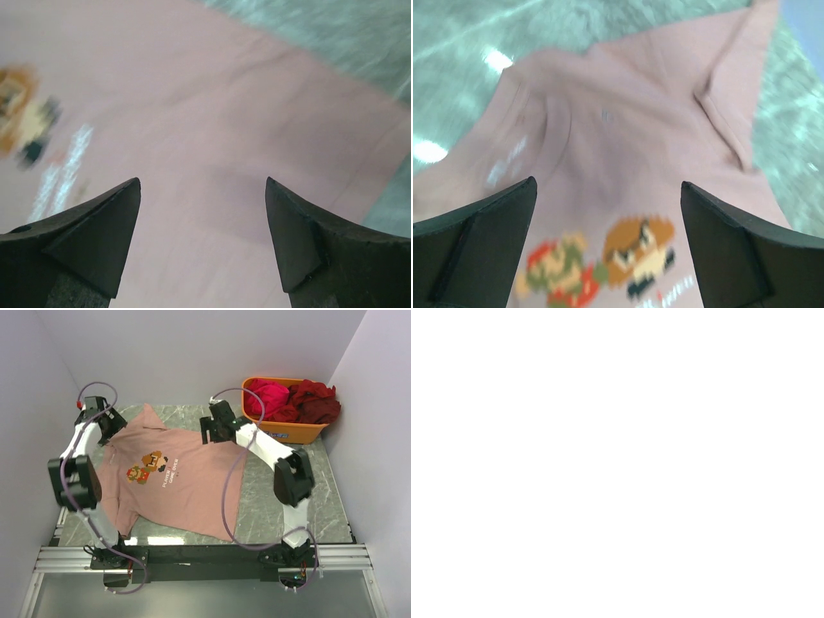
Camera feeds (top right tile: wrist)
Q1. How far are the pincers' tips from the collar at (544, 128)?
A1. I'd put it at 123 mm.

